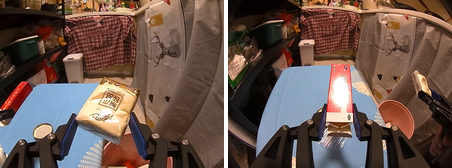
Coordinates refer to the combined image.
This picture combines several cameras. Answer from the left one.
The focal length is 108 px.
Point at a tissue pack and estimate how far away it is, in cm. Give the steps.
Position in the image: (109, 108)
Edges: (87, 98), (129, 118)
Size in the image = √((129 - 87)² + (118 - 98)²) = 47 px
True size ≈ 5.3 cm
Distance from the camera = focal length · true size / size in the image = 108 · 5.3 / 47 = 12.2 cm
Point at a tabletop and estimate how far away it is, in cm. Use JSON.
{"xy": [61, 100], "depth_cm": 47.2}
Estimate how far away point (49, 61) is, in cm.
93.9
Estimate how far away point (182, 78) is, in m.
0.27
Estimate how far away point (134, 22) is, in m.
0.99
